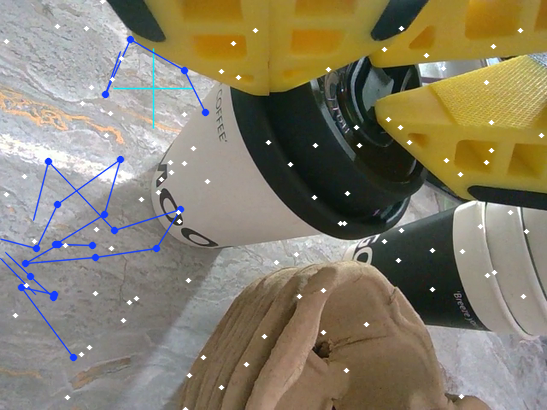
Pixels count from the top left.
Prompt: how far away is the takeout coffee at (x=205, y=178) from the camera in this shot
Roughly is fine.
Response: That's 13 cm.

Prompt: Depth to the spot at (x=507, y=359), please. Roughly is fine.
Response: Close to 42 cm.

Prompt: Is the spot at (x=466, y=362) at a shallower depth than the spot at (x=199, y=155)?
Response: no

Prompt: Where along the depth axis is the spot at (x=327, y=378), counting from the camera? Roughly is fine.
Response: 17 cm from the camera.

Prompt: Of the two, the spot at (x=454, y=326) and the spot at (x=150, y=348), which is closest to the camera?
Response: The spot at (x=150, y=348), it seems.

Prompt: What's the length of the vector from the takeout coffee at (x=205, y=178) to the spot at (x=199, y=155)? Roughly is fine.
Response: I get 1 cm.

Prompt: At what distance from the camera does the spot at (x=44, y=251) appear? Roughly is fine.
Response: Looks like 14 cm.

